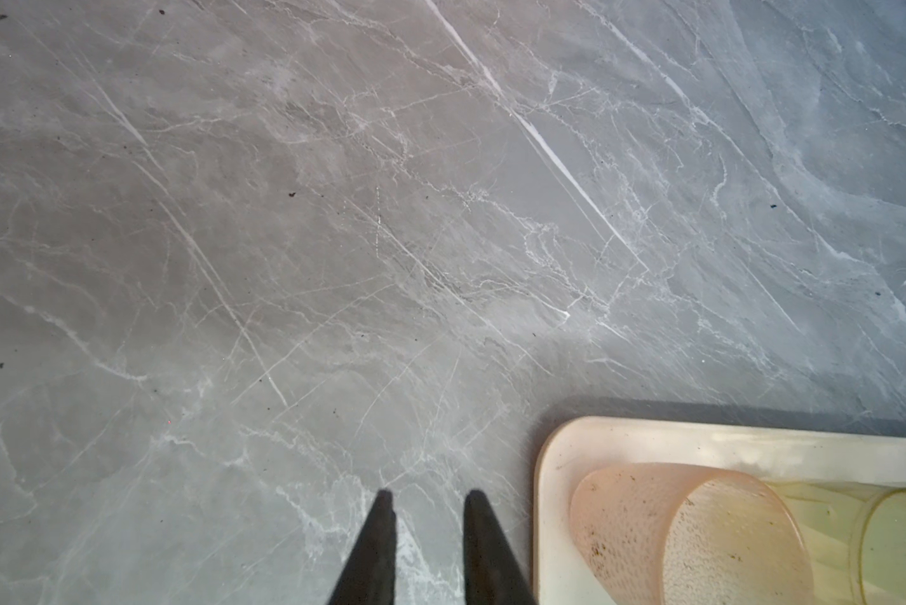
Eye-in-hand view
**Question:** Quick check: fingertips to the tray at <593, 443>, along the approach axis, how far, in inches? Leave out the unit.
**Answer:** 4.5

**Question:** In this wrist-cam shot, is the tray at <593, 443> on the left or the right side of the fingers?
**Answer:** right

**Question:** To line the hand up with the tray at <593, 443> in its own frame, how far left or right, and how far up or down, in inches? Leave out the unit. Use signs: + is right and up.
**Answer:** (3.7, -4.0)

